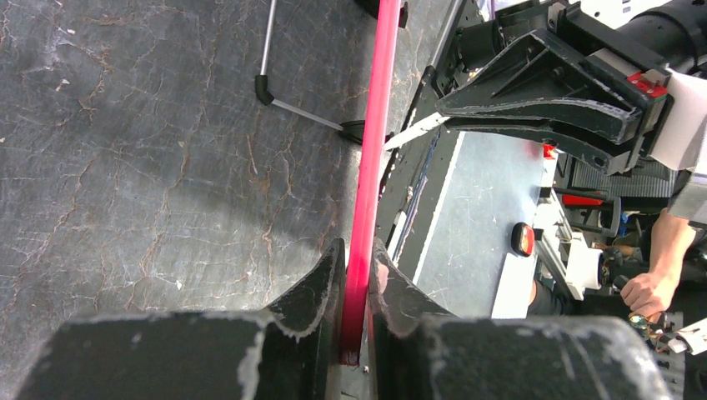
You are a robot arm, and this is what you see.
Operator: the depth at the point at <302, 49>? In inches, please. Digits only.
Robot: 14
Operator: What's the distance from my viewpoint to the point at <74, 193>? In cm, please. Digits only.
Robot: 22
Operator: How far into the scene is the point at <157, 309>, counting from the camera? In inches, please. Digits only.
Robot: 10
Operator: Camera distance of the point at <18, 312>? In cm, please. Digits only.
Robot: 21
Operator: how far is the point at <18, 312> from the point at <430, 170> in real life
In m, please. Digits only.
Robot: 0.44
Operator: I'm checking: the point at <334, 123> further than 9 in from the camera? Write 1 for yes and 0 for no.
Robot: 1
